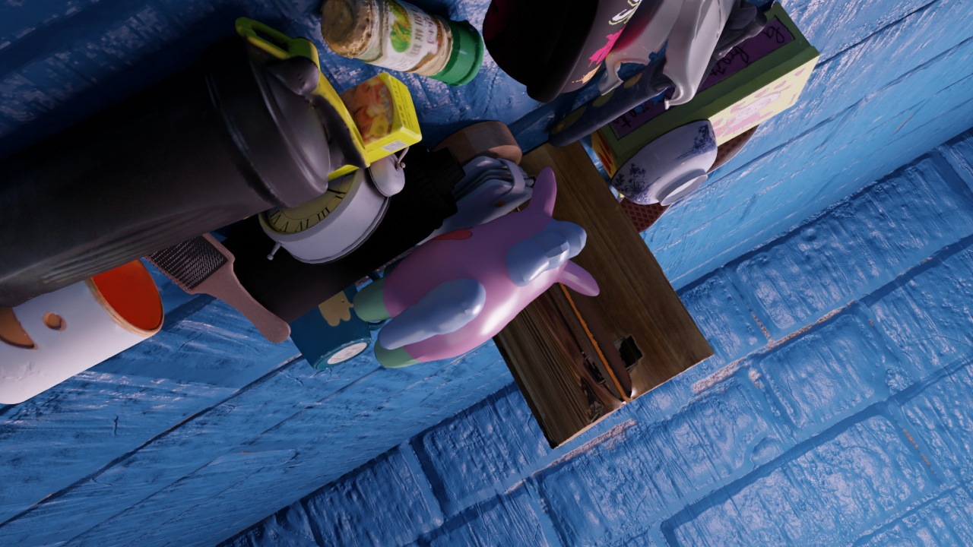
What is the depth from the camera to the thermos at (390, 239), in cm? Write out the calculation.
Edge pixels: (234, 275), (463, 175)
Real size across the view: about 20.1 cm
Apparent size = sqrt((463 - 234)^2 + (275 - 175)^2) = 250 px
Focal length: about 700 px
Depth = focal length * real size / apparent size = 700 * 20.1 / 250 = 56.3 cm
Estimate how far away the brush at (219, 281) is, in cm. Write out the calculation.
Edge pixels: (176, 245), (287, 338)
Real size across the view: about 10.7 cm
Apparent size = sqrt((287 - 176)^2 + (338 - 245)^2) = 145 px
Depth = focal length * real size / apparent size = 700 * 10.7 / 145 = 51.7 cm
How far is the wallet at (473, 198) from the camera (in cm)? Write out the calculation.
Edge pixels: (420, 242), (531, 195)
Real size across the view: about 11.3 cm
Apparent size = sqrt((531 - 420)^2 + (242 - 195)^2) = 121 px
Depth = focal length * real size / apparent size = 700 * 11.3 / 121 = 65.4 cm
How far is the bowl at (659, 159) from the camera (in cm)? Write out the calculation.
Edge pixels: (616, 189), (711, 125)
Real size across the view: about 11.5 cm
Apparent size = sqrt((711 - 616)^2 + (189 - 125)^2) = 115 px
Depth = focal length * real size / apparent size = 700 * 11.5 / 115 = 70.0 cm
